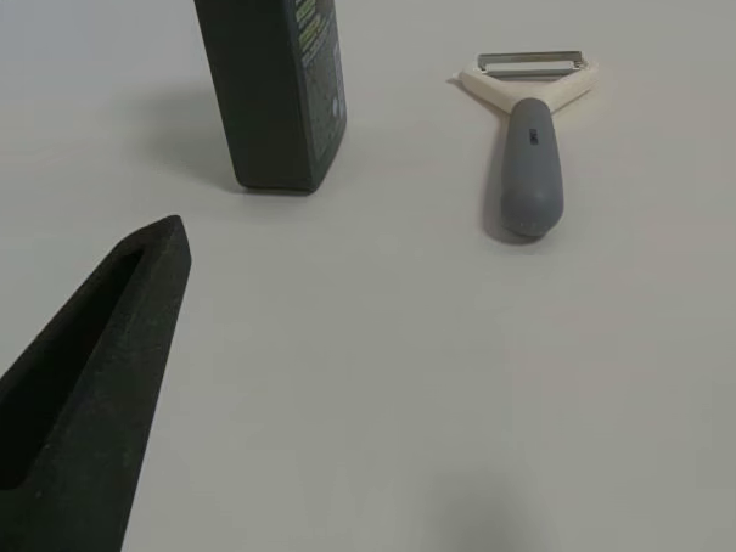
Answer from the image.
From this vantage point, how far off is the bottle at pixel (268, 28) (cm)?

28.1 cm

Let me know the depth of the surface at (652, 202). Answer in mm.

308 mm

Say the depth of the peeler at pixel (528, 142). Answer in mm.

312 mm

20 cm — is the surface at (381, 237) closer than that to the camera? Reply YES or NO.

NO

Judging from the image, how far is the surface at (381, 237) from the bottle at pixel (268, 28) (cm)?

8.7 cm

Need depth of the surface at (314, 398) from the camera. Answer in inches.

9.8 in

